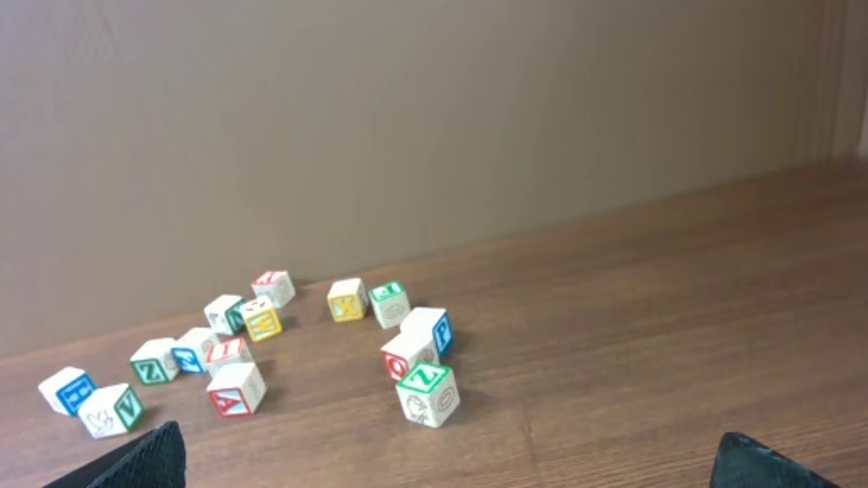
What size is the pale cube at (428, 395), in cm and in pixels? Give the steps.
True size ≈ 4.7 cm
Opposite edges: (406, 416), (453, 373)
Apparent size = √((453 - 406)² + (416 - 373)²) = 64 px
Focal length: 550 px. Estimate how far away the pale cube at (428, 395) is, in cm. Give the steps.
Distance from the camera = focal length · true size / apparent size = 550 · 4.7 / 64 = 40.4 cm
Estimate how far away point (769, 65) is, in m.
0.597
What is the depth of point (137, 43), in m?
0.524
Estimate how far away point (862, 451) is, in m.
0.293
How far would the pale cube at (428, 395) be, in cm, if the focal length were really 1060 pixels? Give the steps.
Distance from the camera = focal length · true size / apparent size = 1060 · 4.7 / 64 = 77.8 cm
